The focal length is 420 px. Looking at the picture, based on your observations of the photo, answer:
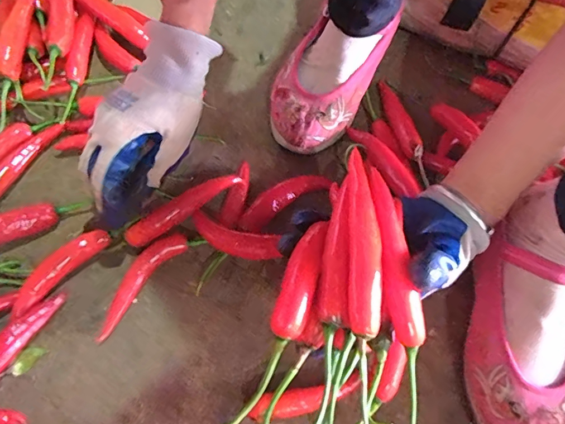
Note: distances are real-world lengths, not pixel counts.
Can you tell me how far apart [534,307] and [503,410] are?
0.079 metres

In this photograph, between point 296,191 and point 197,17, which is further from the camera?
point 296,191

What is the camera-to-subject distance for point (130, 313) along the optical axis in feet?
1.204

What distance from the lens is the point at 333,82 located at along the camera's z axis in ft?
1.409

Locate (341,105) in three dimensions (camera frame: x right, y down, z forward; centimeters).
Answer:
(6.1, -11.0, 43.2)

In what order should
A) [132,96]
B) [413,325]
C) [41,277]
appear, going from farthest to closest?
[41,277]
[132,96]
[413,325]

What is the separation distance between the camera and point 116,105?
1.042 ft

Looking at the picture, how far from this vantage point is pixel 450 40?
0.495 metres

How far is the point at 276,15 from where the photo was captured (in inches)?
21.21

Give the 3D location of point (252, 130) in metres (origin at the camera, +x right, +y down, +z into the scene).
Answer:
(-0.033, -0.090, 0.464)

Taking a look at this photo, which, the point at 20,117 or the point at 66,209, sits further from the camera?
the point at 20,117

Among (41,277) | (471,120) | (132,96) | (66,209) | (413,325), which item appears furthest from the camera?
(471,120)

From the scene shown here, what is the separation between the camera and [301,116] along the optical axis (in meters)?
0.426

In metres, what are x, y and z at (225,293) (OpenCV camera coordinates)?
(-0.051, 0.073, 0.375)

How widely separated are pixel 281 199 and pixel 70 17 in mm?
317

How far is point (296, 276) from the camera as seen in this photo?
256mm

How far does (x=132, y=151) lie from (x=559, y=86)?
31.7cm

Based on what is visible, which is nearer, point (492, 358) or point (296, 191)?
point (492, 358)

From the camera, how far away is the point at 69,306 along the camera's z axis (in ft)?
1.209

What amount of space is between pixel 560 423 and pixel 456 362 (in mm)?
77

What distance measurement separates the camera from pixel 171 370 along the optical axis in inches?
13.87

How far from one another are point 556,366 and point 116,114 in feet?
1.257

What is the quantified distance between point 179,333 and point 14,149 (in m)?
0.254
